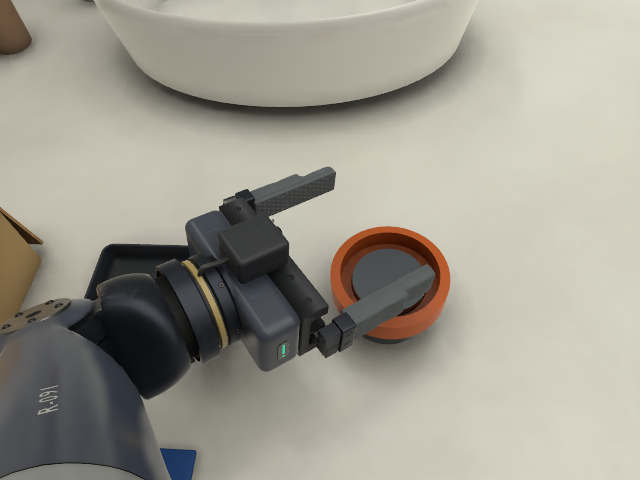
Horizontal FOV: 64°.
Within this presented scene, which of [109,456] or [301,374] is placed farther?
[301,374]

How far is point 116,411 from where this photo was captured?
18.8cm

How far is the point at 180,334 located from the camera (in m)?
0.298

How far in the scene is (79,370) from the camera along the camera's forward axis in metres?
0.213

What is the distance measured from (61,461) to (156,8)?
717 mm

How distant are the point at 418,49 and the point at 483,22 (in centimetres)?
21.2

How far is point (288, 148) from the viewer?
58.3cm

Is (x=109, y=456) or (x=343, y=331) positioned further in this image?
(x=343, y=331)

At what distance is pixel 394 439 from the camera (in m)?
0.393

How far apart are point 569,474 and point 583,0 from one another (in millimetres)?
653

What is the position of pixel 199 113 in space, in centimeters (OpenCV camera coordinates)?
(-14.7, -15.4, 62.6)

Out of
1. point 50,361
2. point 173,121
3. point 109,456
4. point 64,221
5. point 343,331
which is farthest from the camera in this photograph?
point 173,121

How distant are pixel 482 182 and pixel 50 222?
17.85 inches

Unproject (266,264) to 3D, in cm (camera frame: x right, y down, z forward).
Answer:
(-3.3, 1.5, 31.9)

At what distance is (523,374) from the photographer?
16.44 inches

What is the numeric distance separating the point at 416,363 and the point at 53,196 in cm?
41.9

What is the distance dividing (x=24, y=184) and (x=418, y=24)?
1.506ft

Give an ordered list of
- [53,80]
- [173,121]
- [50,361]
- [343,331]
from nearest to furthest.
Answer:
[50,361] < [343,331] < [173,121] < [53,80]

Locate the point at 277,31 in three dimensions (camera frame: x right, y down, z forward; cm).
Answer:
(-4.2, -20.4, 50.2)

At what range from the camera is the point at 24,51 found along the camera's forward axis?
721 mm

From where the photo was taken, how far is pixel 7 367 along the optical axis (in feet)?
0.752

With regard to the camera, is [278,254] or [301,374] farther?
[301,374]

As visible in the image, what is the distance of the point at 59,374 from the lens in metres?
0.207
